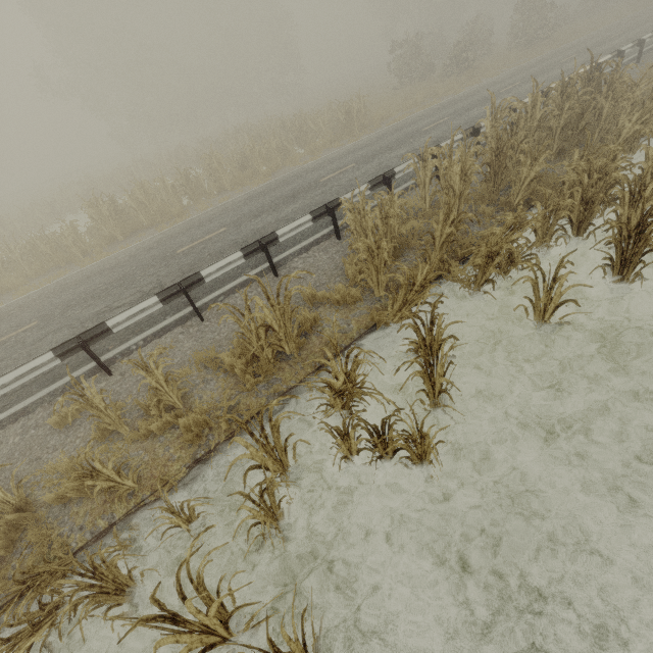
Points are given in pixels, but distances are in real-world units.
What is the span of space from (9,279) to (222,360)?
12624 millimetres

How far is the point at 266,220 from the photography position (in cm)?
1044

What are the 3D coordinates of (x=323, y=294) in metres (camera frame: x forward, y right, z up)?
(6.47, -0.05, 0.64)

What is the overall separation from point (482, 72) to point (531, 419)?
95.3ft

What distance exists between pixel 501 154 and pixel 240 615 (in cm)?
925

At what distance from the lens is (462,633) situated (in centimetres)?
313

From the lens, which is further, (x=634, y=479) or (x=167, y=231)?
(x=167, y=231)

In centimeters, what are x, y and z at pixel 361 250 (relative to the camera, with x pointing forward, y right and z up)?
(735, 79, 171)

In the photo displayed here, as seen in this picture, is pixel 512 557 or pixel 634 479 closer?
pixel 512 557

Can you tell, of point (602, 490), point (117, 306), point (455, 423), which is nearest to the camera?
point (602, 490)

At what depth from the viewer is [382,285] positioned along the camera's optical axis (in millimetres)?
6102

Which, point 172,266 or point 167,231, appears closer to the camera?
point 172,266

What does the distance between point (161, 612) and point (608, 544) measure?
16.5 feet

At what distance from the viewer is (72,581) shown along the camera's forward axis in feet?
10.6

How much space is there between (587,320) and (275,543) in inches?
237

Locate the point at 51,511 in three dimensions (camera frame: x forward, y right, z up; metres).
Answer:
(4.43, -3.73, -2.51)

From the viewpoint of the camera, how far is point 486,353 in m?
5.59

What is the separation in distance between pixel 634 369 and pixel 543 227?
3.04 metres

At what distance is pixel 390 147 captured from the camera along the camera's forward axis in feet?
44.3

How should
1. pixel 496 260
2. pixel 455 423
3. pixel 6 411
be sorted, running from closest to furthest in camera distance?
pixel 455 423 → pixel 496 260 → pixel 6 411
